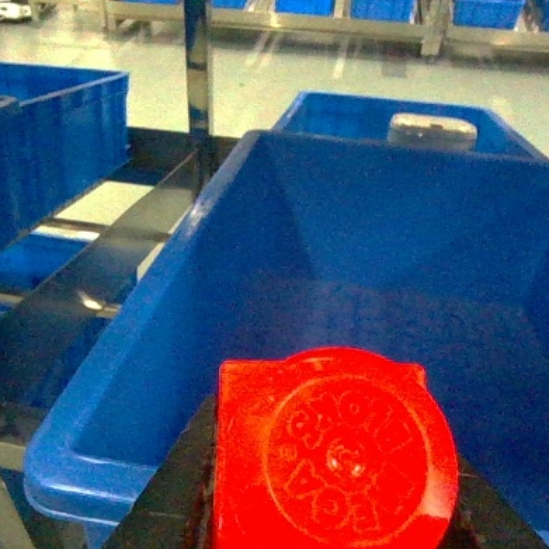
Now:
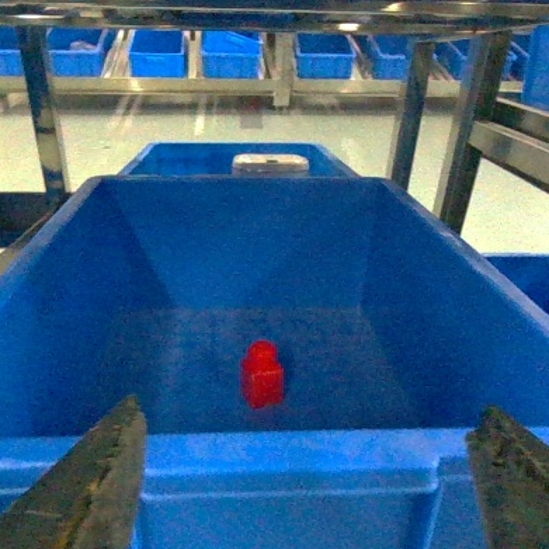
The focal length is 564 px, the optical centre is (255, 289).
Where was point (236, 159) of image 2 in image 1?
[395, 119]
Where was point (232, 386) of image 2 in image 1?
hidden
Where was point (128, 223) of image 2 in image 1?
[281, 185]
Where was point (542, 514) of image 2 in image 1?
on the gripper
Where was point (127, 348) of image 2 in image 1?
[264, 319]
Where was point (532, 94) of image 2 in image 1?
out of view
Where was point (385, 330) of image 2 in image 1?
out of view
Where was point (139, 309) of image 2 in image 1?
[278, 276]
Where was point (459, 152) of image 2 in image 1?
out of view
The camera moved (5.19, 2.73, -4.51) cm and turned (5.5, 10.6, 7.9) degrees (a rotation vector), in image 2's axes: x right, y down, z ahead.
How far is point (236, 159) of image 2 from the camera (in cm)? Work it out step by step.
Match in image 1: (395, 119)
Lens distortion: small
Corrected for the turn = (395, 119) rotated by (-5.5, -10.6, -7.9) degrees = (266, 170)
Disparity in x = 266 - 236 = 30 px
Pixels from centre = 266 - 255 = 11 px
Depth = (focal length * move right - pixels from centre * move ahead) / disparity = (564 * 5.19 - 11 * (-4.51)) / 30 = (2927.16 - (-49.61)) / 30 = 2976.77 / 30 = 99.2 cm
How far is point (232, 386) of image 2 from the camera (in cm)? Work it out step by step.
Match in image 1: hidden, so can't triangulate
Estimated depth: about 56.5 cm
